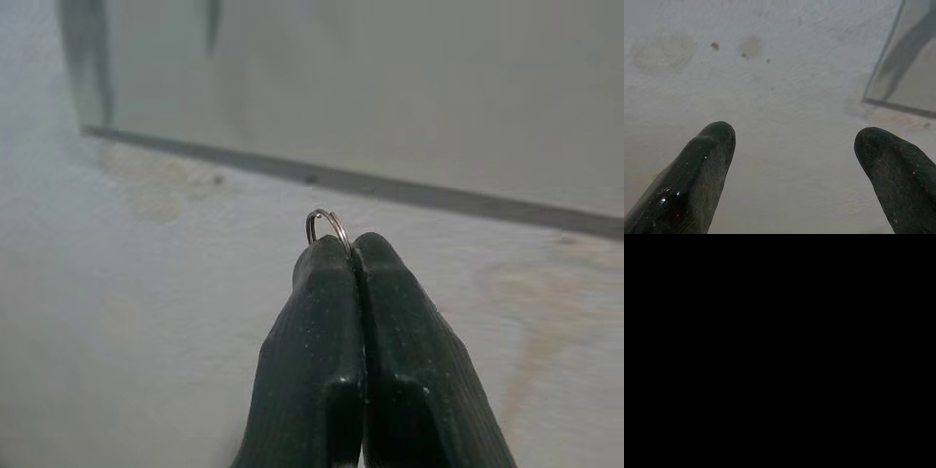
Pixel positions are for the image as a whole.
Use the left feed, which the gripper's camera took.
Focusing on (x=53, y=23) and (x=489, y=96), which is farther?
(x=53, y=23)

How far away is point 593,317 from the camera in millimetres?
165

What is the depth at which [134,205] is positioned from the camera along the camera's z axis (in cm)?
22.9

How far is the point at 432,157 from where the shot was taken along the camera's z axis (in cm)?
15.6

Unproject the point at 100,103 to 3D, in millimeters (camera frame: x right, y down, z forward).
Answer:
(-109, -65, 202)

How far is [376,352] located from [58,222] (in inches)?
10.59

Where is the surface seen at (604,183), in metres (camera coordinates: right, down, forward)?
(0.104, -0.017, 0.140)

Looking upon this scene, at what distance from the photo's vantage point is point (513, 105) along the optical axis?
0.138m

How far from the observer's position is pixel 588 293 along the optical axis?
0.528 feet

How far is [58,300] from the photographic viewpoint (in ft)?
1.005

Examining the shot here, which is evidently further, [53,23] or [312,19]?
[53,23]

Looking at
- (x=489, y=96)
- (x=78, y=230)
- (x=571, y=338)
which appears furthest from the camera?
(x=78, y=230)

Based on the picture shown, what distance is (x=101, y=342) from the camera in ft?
1.022

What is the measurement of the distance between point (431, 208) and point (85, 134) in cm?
18.7

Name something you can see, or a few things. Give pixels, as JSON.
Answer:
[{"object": "thin silver key ring", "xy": [327, 223]}]

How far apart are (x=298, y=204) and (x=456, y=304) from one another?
0.289 ft

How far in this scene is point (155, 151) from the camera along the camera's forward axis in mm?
205

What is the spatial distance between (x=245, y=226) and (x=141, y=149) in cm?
6.8
